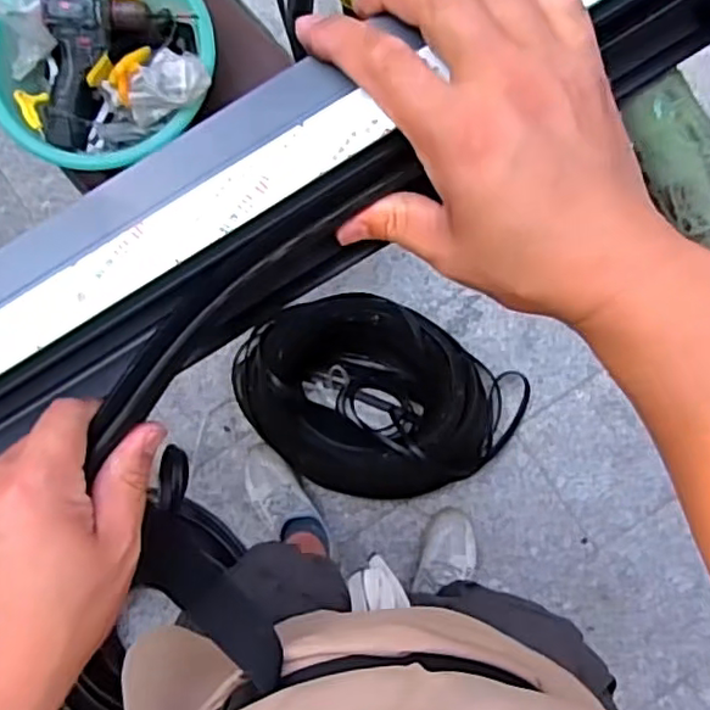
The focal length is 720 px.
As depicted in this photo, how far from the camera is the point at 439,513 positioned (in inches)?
55.50

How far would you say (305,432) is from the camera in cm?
134.9

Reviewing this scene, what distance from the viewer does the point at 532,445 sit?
1.436m

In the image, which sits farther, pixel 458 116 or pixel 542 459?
pixel 542 459

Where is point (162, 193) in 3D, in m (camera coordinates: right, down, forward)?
(-0.088, -0.074, 0.337)

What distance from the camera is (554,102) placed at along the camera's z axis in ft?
0.996

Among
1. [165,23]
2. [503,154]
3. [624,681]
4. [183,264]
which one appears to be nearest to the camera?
[503,154]

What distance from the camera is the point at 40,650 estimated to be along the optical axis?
318mm

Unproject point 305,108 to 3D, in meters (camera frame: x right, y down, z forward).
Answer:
(-0.023, -0.115, 0.345)

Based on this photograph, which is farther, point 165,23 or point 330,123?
point 165,23

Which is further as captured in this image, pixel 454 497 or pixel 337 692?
pixel 454 497

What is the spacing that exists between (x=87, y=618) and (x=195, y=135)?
0.227 m

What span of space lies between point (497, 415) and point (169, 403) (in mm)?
669

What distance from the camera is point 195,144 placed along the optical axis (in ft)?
1.112

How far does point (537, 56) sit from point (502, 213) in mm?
66

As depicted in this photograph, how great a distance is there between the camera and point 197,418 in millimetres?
1479

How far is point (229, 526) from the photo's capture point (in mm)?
1438

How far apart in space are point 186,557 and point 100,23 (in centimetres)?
90.2

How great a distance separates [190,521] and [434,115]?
1.202 meters

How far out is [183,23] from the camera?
3.509 ft

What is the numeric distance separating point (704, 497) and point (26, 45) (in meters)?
1.079

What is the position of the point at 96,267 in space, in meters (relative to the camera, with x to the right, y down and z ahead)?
(-0.117, -0.039, 0.333)

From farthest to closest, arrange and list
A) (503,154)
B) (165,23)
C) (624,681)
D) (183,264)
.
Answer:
(624,681) → (165,23) → (183,264) → (503,154)
